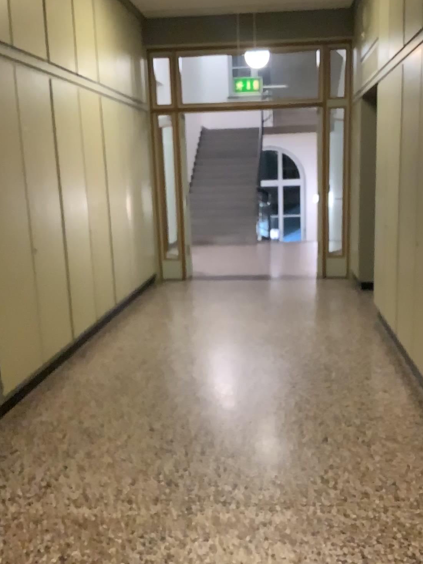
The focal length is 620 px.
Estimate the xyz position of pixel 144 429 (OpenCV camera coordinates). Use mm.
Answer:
(-386, 850, 3585)

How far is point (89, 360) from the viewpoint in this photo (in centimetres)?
490

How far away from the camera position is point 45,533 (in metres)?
2.59

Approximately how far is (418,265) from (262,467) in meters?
1.66

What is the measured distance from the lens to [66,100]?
4912 millimetres

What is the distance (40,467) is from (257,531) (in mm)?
1234

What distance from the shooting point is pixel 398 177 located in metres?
4.53

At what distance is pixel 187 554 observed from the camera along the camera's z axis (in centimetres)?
241

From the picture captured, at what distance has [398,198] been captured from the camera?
178 inches

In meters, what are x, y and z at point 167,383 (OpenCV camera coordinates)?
(-0.31, 0.71, 4.35)

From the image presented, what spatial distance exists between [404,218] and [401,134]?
627 millimetres

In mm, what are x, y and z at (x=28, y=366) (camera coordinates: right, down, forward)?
(-1222, 563, 4199)

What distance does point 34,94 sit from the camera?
4339 millimetres

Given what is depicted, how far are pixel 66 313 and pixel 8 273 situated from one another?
3.43ft

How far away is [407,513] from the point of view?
2.61 m

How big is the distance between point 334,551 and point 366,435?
107 cm

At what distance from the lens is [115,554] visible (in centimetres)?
244
